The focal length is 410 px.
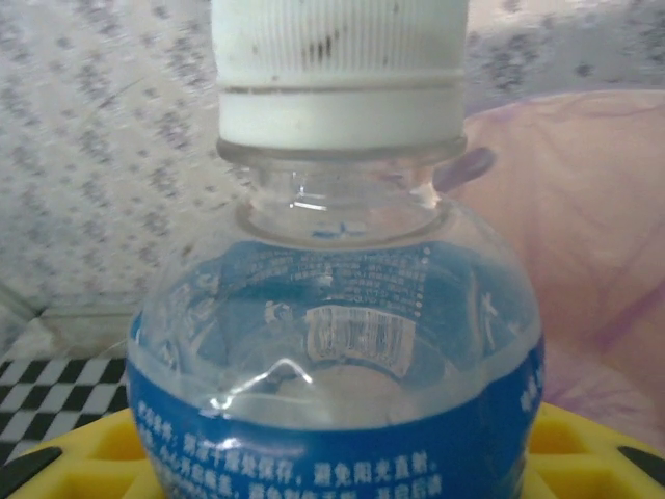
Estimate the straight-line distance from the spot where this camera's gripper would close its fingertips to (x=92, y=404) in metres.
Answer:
0.581

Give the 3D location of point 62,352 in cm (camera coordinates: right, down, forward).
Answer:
(-46.6, 17.7, 69.1)

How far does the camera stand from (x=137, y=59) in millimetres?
396

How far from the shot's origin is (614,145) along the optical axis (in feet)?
1.033

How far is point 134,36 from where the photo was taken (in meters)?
0.379

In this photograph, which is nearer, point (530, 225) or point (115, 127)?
point (530, 225)

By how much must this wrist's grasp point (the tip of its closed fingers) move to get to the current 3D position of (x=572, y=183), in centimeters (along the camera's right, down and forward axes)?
(20.5, -9.3, 25.5)

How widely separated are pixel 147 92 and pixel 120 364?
0.383m

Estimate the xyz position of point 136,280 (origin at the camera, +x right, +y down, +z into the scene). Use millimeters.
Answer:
(-338, 52, 692)

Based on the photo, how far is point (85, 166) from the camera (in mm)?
514

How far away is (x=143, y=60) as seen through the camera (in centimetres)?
39.6

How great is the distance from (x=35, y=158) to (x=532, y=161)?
58.1cm

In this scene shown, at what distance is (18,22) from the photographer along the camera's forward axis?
38.7cm

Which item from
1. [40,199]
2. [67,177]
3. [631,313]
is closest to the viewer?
[631,313]

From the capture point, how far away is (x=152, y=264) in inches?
25.62

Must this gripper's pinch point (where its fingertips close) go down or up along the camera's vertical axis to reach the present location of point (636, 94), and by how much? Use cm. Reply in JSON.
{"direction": "up", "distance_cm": 14.8}

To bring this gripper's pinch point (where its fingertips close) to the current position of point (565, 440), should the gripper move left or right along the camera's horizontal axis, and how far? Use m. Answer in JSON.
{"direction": "right", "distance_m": 0.037}

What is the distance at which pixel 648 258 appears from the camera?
330 mm

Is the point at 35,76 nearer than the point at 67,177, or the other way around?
the point at 35,76

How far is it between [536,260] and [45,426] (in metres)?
0.644

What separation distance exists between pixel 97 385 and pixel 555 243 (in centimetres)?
60.3

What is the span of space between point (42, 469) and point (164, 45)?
41.1cm

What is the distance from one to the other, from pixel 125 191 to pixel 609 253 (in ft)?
1.822

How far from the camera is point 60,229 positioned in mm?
620

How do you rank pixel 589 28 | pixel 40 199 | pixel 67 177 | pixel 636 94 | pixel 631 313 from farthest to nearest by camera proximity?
pixel 40 199 → pixel 67 177 → pixel 631 313 → pixel 589 28 → pixel 636 94

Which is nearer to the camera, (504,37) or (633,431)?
(504,37)

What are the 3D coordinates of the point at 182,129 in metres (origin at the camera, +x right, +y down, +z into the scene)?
(-0.168, -0.134, 0.449)
